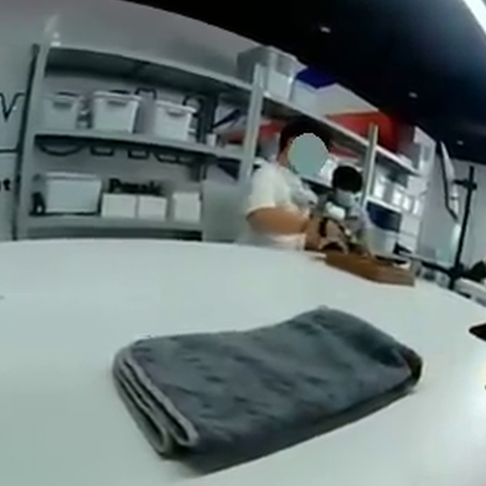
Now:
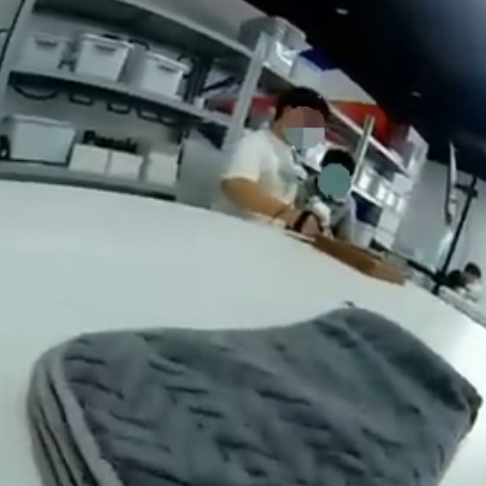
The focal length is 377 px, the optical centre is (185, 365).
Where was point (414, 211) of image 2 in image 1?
[430, 211]
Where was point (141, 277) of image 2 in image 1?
[172, 308]
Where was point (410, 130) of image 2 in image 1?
[416, 131]
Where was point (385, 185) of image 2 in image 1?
[399, 190]
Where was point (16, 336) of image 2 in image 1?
[99, 347]
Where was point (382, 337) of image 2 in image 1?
[339, 326]
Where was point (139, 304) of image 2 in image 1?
[171, 325]
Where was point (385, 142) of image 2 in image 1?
[393, 148]
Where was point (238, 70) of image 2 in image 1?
[242, 102]
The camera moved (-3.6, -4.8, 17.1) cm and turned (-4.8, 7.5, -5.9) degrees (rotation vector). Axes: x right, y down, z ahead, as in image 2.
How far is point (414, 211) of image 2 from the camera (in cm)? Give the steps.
Same point in image 1: (430, 211)
Lens distortion: too large to triangulate
Estimated depth ≈ 480.0 cm
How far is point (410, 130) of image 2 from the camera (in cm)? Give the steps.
Same point in image 1: (416, 131)
Lens distortion: too large to triangulate
Estimated depth ≈ 371.1 cm
